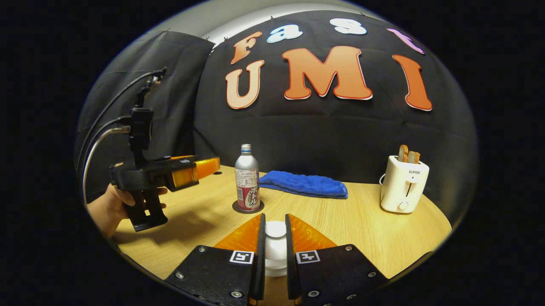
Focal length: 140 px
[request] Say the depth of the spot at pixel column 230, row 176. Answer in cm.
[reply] around 64.7 centimetres
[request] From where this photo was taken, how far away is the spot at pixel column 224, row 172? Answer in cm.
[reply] around 71.8 centimetres
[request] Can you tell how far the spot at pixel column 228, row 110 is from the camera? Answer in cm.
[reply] around 75.4 centimetres
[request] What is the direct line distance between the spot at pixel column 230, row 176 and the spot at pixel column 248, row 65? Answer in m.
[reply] around 0.733 metres
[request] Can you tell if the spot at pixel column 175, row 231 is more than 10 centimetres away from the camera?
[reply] yes
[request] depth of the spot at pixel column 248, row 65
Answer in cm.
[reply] around 62.5 centimetres
